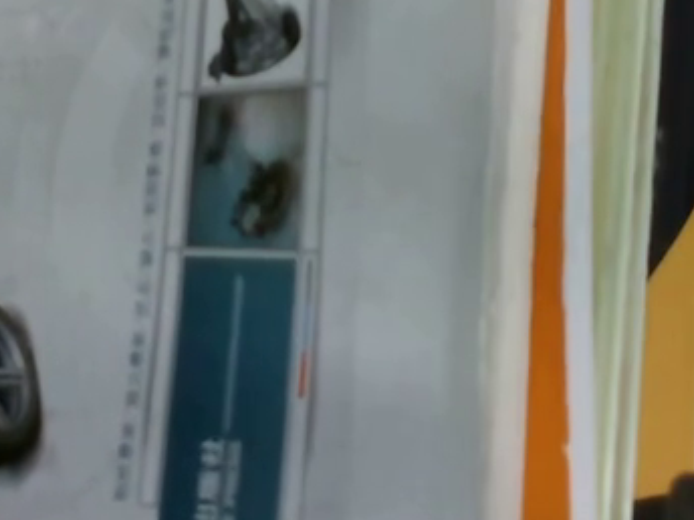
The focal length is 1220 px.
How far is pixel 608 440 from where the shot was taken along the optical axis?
205 millimetres

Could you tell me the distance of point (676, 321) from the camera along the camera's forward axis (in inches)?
8.85

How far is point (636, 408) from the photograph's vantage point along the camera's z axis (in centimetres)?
21.8

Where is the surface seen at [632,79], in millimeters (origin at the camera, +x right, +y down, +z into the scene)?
(47, -30, 206)

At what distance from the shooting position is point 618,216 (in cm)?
20.5

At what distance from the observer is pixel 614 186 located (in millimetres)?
205

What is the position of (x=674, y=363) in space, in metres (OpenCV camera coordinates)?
(0.058, 0.018, 0.224)

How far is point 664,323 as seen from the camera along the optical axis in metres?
0.225

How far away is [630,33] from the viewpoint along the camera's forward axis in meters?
0.207

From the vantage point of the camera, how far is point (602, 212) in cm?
20.5

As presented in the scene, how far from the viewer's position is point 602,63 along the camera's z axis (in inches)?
8.19

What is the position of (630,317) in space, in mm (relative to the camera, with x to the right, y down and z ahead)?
(48, 10, 211)
